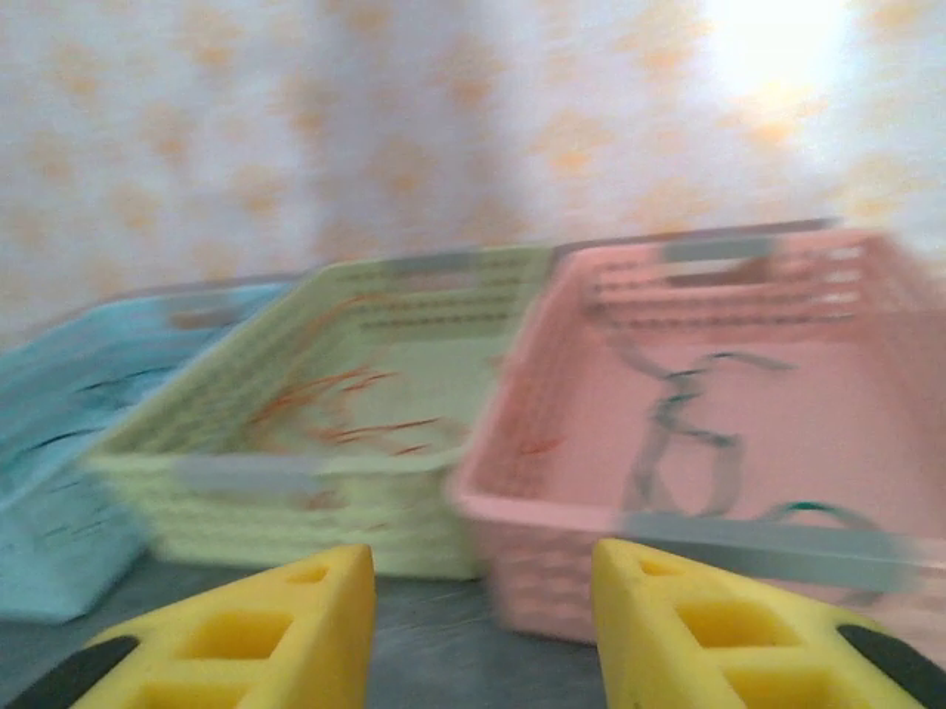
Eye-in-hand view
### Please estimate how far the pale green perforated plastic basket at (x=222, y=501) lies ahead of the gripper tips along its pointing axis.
0.154 metres from the fingertips.

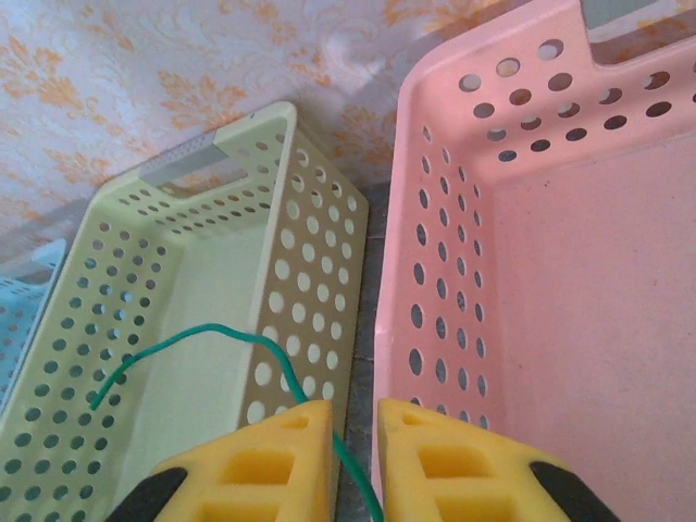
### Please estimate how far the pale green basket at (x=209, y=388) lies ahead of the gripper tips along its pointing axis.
0.147 metres from the fingertips.

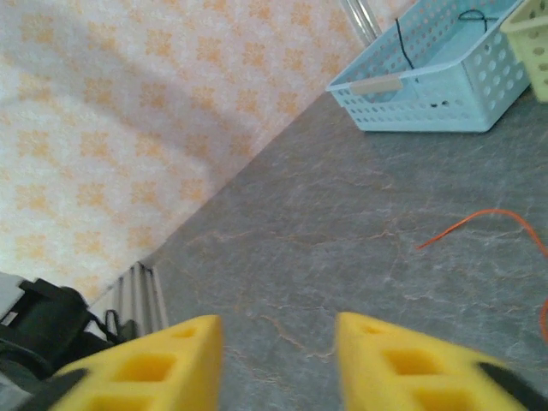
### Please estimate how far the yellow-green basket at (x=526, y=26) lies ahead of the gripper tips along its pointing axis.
0.218 metres from the fingertips.

